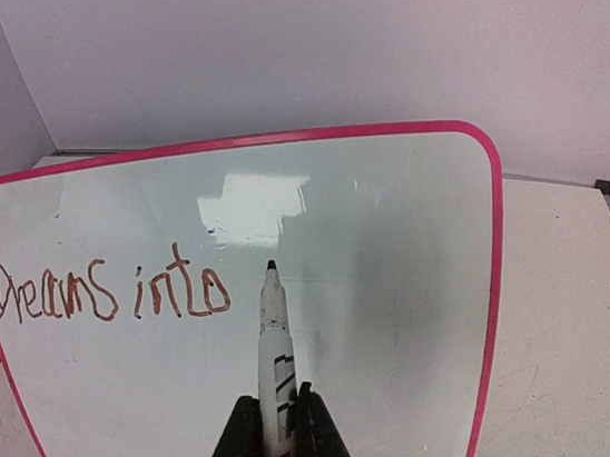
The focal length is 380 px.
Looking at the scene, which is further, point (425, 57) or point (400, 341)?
point (425, 57)

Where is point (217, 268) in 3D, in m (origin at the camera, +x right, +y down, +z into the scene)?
(-0.049, 0.023, 0.210)

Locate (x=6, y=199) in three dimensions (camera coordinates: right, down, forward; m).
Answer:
(-0.208, -0.019, 0.211)

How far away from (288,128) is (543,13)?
43.7 centimetres

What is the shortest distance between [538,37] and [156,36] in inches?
22.74

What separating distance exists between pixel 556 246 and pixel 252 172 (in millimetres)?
431

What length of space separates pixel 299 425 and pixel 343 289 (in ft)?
0.432

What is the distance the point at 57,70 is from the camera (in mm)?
645

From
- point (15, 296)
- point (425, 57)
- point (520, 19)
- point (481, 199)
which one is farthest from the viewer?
point (425, 57)

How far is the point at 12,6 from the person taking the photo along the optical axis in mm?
530

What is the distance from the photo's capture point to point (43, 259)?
21.6cm

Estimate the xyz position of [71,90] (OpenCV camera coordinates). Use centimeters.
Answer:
(-49.8, -29.7, 68.2)

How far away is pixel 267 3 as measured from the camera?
471 mm

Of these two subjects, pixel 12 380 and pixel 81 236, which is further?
pixel 12 380

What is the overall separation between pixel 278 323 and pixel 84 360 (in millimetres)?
197

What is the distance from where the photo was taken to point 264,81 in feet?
1.884

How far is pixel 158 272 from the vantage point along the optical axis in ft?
0.698

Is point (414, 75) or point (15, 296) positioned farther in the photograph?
point (414, 75)

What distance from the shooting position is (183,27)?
52.5 centimetres

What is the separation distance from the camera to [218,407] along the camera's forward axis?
22.5cm

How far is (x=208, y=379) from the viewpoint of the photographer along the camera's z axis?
0.728ft

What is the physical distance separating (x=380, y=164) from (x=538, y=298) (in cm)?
32.0

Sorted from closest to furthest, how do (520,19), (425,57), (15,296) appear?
(15,296), (520,19), (425,57)
